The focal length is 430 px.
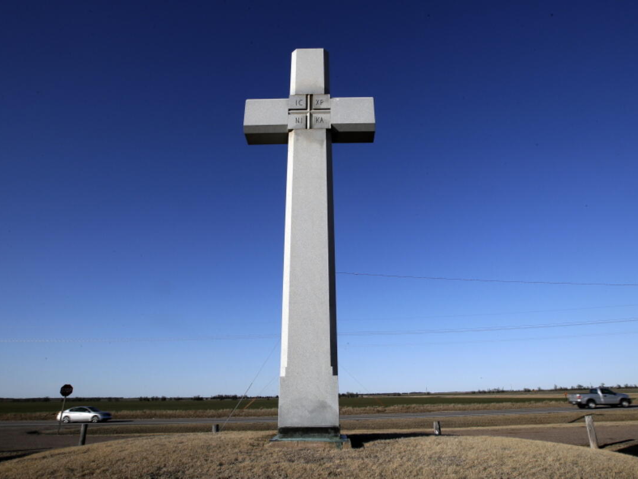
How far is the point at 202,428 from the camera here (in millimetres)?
24333

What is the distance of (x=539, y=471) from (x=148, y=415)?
44.5 m

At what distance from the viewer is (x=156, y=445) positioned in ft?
22.1

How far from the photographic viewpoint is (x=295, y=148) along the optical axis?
8.53m

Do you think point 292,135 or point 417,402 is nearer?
point 292,135

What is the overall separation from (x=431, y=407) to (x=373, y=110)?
40587mm

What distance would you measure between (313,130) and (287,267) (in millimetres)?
2915

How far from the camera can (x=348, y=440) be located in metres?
6.71

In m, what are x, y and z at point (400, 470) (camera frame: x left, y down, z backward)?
(-1.05, 2.95, -5.43)

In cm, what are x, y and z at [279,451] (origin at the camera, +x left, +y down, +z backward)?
(57, 309, -626)

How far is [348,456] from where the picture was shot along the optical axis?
6.01 metres

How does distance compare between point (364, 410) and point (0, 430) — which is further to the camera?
point (364, 410)

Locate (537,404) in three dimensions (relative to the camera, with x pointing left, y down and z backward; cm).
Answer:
(-2144, 1607, -4151)

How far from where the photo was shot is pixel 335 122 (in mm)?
8799

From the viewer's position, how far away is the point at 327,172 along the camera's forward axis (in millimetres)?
8279

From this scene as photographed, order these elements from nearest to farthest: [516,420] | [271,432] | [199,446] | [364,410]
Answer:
[199,446] < [271,432] < [516,420] < [364,410]

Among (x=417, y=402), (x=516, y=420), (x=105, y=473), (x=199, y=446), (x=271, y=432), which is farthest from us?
(x=417, y=402)

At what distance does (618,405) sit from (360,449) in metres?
37.1

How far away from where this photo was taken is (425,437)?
290 inches

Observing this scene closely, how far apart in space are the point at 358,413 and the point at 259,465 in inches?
1292

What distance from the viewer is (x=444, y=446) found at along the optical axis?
6647mm

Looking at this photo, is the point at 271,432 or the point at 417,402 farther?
the point at 417,402

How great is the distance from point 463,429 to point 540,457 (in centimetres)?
1356
